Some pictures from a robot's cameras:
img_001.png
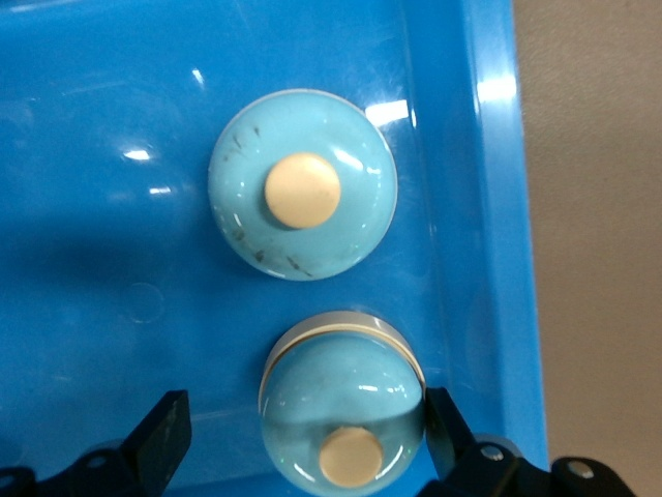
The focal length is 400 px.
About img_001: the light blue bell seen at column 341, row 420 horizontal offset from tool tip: right: 1.3 cm
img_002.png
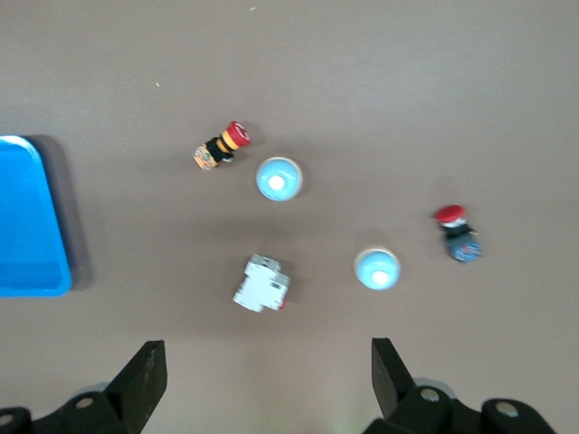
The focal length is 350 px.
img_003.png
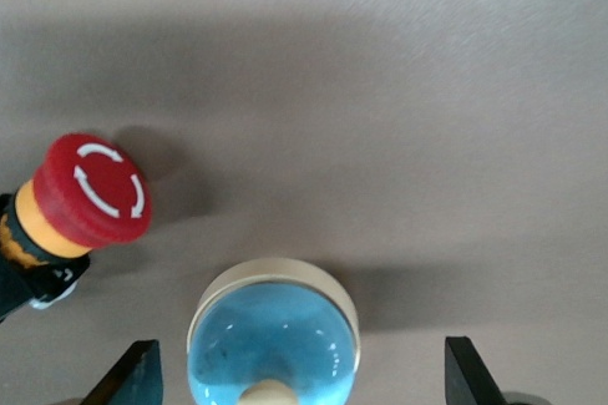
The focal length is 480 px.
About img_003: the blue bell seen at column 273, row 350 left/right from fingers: left: 0.8 cm
